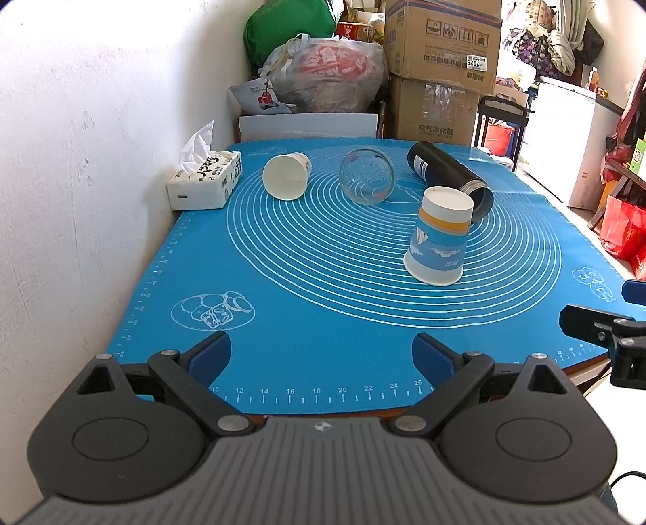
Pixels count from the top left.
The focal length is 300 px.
Q: A guess about which side of the white paper cup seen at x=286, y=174 the black cylindrical bottle seen at x=436, y=166 is on turned out correct. Which side was guessed, left or right?
1. right
2. left
A: 1. right
Q: Would a block dropped immediately to the image-right of the black cylindrical bottle seen at x=436, y=166 crowd the space between the black cylindrical bottle seen at x=436, y=166 and the white paper cup?
1. no
2. yes
A: 1. no
